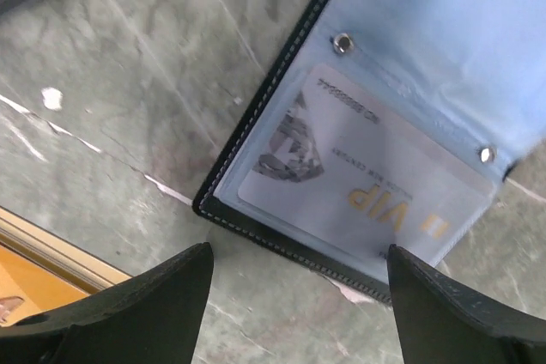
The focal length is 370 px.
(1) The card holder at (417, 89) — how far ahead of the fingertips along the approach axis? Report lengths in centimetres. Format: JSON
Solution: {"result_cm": 3.4}
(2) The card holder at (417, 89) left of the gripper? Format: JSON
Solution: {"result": false}
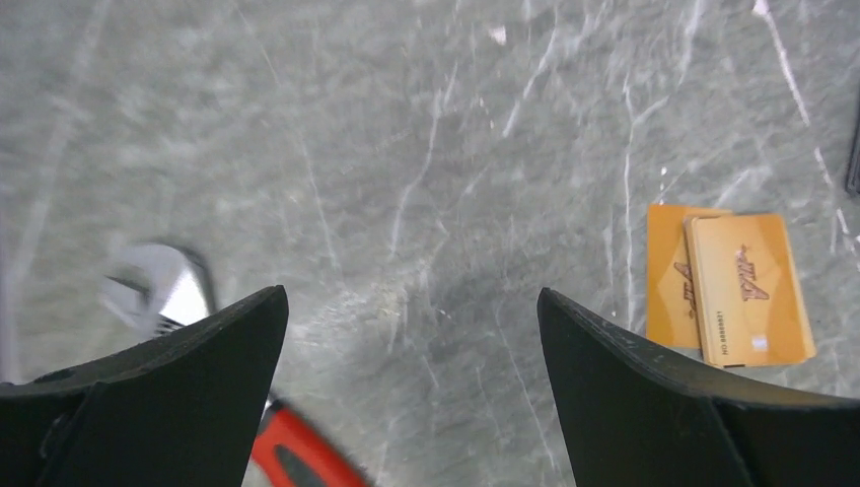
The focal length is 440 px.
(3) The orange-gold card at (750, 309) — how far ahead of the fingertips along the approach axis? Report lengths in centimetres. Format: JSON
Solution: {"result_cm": 5.1}
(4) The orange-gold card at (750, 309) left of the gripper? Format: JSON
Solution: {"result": false}
